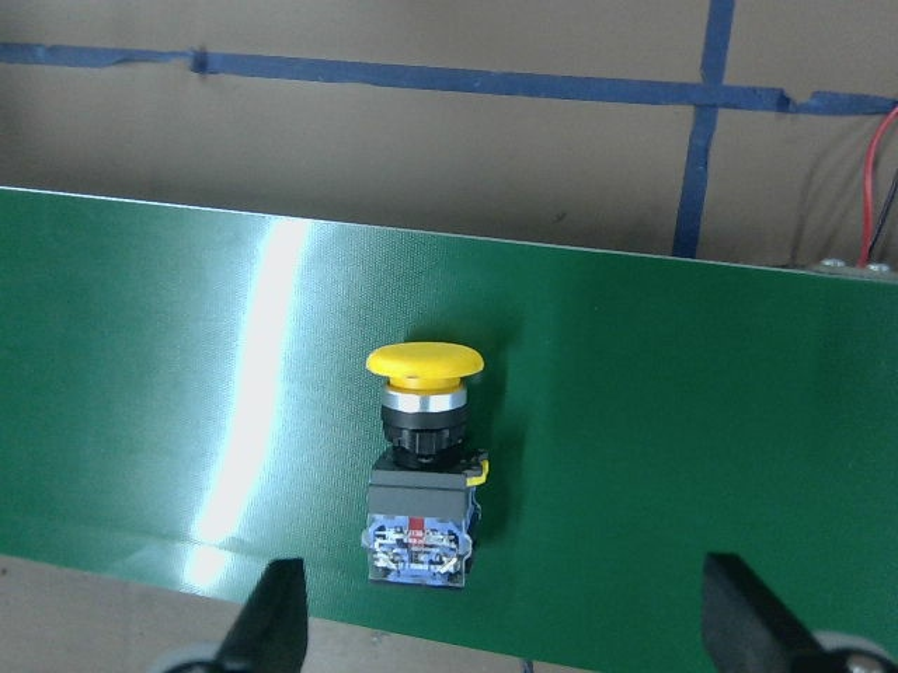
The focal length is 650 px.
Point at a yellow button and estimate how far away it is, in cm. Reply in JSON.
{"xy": [425, 368], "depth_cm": 21.0}
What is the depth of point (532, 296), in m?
0.229
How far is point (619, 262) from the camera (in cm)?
22.3
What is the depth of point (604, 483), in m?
0.230
